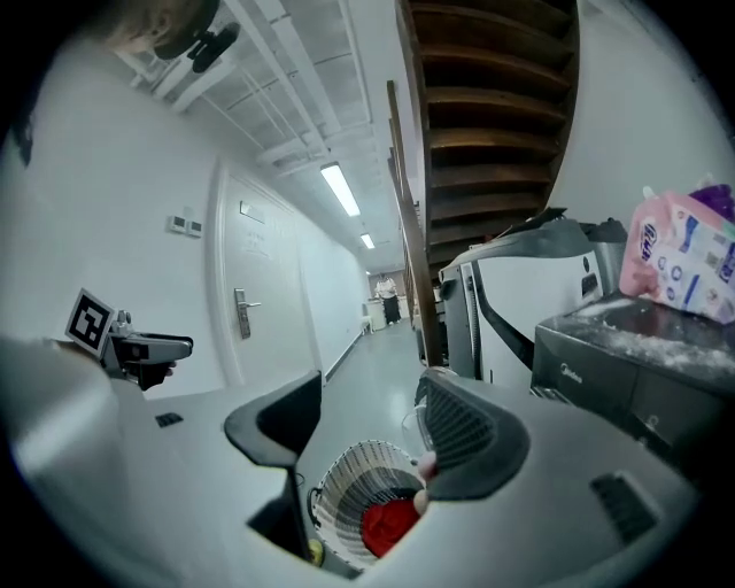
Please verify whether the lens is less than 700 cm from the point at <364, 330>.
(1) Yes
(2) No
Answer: 1
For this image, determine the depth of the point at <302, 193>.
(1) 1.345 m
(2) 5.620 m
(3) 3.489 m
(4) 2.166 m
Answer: 4
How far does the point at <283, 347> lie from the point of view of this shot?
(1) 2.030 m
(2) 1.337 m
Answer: 2
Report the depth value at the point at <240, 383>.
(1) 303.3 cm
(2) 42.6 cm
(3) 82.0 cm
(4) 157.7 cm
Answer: 3
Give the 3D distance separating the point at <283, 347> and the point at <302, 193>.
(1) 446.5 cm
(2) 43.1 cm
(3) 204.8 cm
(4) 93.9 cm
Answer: 3
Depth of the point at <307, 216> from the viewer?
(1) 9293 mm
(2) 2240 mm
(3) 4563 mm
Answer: 2
